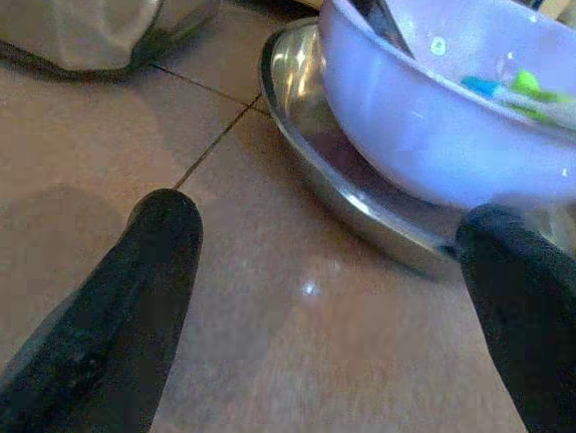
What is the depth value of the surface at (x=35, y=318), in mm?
Maybe 105mm.
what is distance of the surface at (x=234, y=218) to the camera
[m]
Roughly 0.143m from the viewpoint.
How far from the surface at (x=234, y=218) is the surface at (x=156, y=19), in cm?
Approximately 9.0cm.
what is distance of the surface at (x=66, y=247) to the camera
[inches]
It's roughly 4.7in from the lens.
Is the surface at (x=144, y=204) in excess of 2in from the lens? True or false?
True.
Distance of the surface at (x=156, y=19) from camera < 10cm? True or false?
False.
